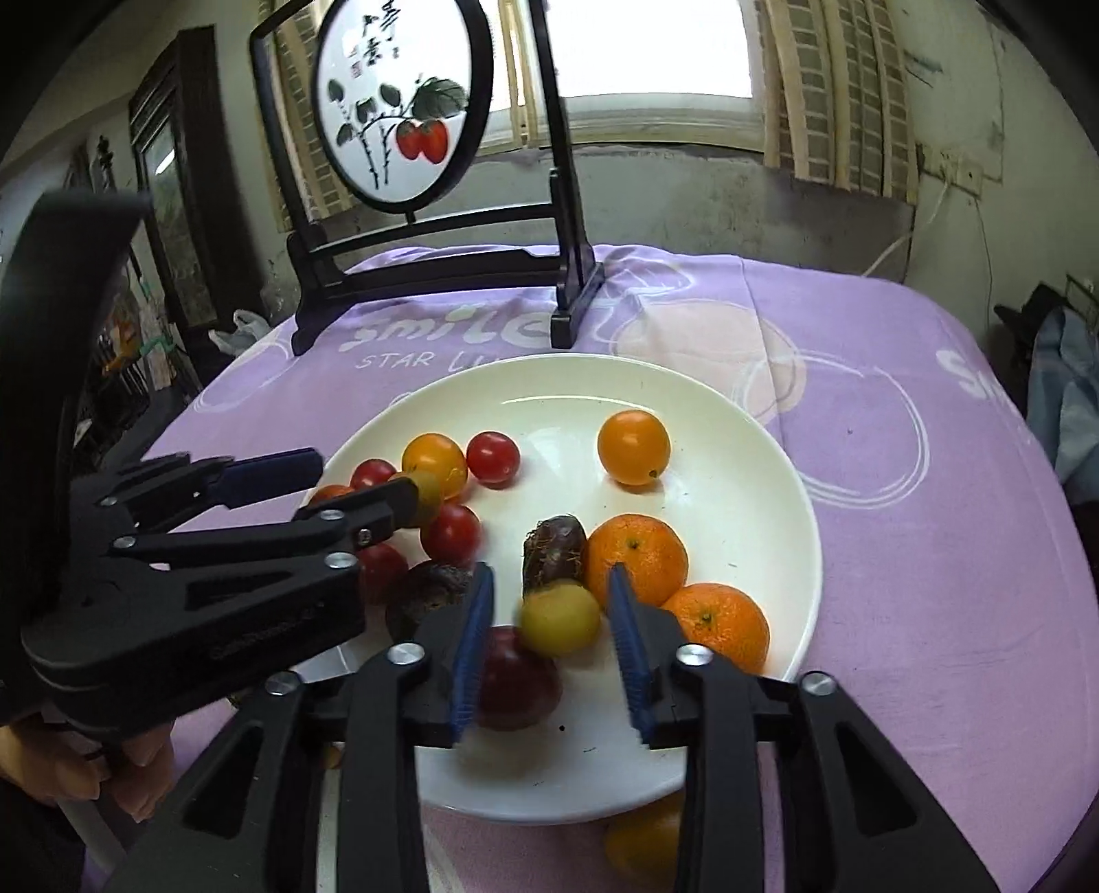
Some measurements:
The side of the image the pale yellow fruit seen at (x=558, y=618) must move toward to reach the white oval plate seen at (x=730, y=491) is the right.
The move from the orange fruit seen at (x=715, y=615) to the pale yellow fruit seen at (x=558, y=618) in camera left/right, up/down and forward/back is 52 millimeters to the left, 0 millimeters down and 5 millimeters forward.
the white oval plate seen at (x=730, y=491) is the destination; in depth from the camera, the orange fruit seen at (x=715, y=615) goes farther
